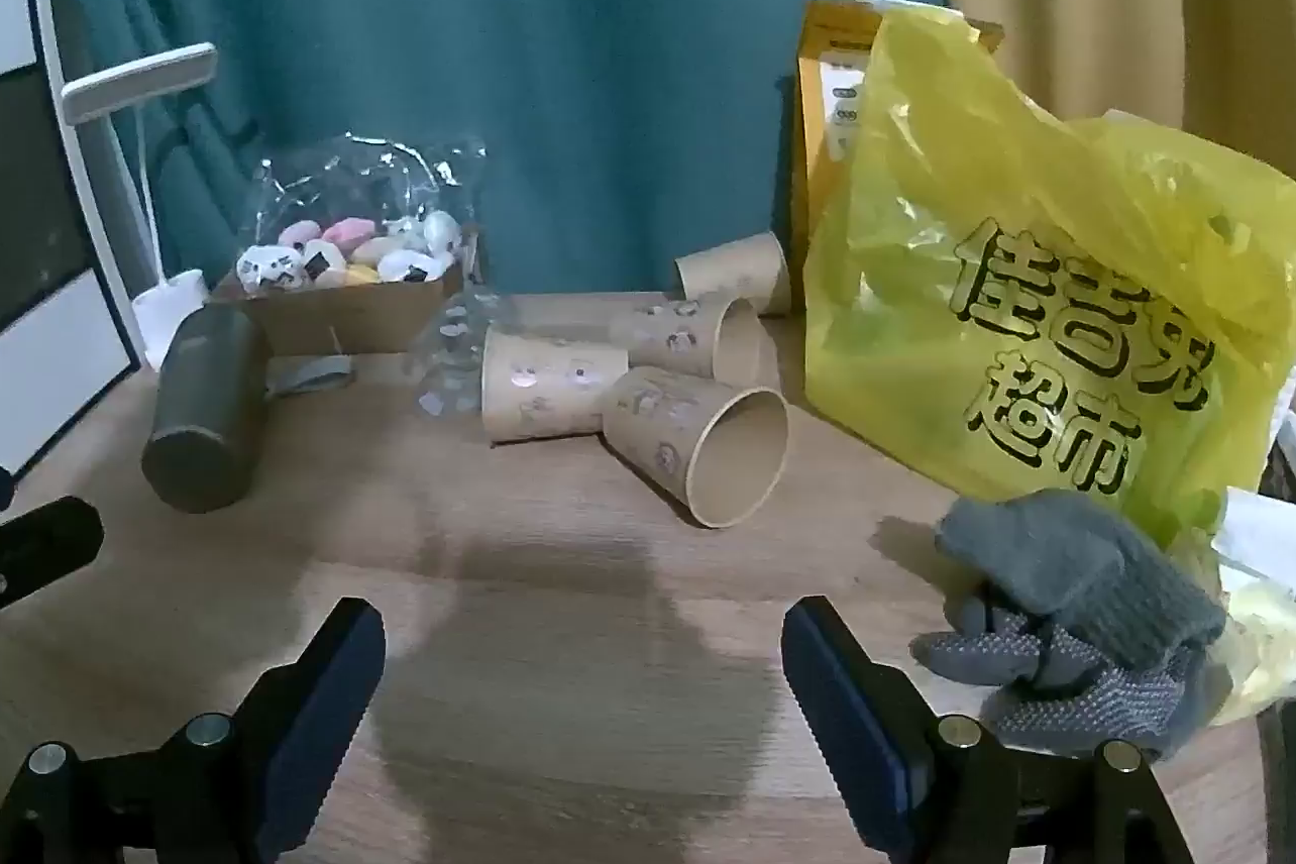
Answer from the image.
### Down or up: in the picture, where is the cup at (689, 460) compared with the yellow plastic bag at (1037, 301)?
down

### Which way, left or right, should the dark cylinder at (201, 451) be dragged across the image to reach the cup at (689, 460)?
right

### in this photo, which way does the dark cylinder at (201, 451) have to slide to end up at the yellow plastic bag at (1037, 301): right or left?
right

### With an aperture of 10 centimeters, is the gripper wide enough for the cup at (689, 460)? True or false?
true

